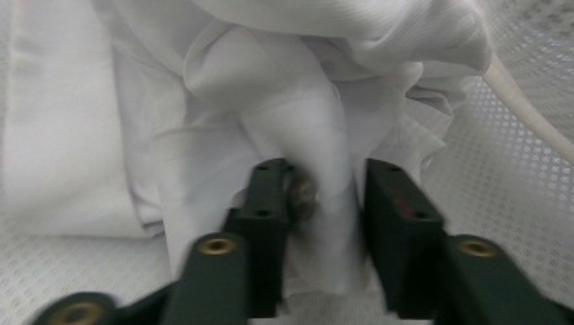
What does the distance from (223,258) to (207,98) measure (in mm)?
68

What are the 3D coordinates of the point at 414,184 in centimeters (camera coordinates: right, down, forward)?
(3.1, 0.5, 8.9)

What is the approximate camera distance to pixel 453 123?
189 millimetres

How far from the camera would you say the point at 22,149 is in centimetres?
14.1

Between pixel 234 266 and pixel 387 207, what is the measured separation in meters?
0.037

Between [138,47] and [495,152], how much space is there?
0.554 ft

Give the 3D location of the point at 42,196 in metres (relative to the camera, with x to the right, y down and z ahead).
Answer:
(-0.088, 0.012, 0.130)

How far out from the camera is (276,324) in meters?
0.108

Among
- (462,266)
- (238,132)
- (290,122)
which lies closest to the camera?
(462,266)

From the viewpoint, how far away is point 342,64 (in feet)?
0.362

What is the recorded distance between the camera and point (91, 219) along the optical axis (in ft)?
0.423

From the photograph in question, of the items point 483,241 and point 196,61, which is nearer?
point 483,241

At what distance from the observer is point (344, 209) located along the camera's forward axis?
0.094 m

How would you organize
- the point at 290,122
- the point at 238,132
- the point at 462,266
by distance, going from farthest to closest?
the point at 238,132 → the point at 290,122 → the point at 462,266

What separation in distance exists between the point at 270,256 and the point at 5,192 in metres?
0.113

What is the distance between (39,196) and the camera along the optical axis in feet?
0.427

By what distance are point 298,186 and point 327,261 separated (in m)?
0.021

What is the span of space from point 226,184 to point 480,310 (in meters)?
0.091

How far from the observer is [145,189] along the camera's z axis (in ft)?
0.416

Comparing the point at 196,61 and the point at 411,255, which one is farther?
the point at 196,61

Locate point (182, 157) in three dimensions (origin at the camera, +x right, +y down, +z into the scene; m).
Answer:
(-0.037, -0.002, 0.131)

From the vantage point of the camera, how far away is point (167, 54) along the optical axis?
0.134 m

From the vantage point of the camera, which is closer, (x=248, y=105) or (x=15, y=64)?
(x=248, y=105)
